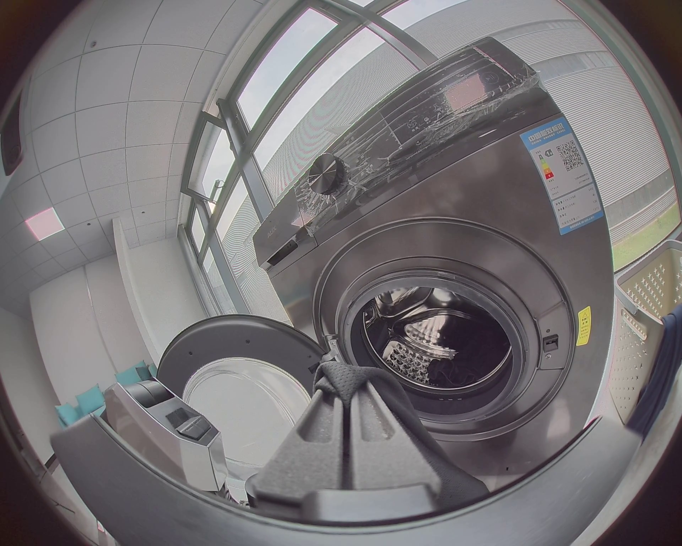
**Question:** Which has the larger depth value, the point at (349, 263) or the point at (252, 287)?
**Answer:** I'd go with the point at (252, 287).

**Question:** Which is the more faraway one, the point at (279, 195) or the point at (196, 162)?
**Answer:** The point at (196, 162) is farther.

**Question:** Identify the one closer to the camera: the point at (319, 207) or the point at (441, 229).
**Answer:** The point at (441, 229) is closer to the camera.

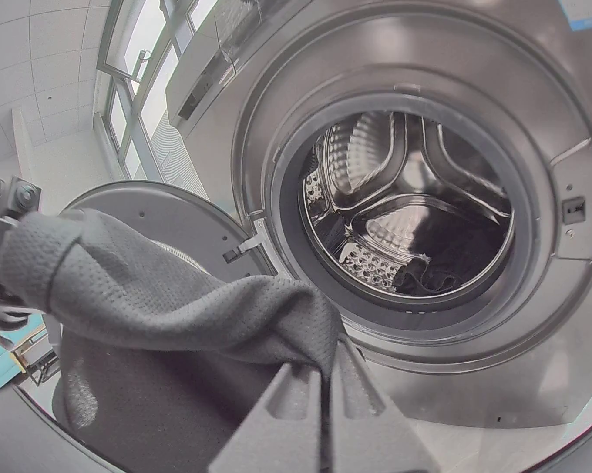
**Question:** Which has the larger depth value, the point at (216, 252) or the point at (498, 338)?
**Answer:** I'd go with the point at (216, 252).

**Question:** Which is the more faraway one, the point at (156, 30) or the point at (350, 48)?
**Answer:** The point at (156, 30) is farther.

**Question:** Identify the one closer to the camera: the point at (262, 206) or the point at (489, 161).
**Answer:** The point at (489, 161) is closer to the camera.

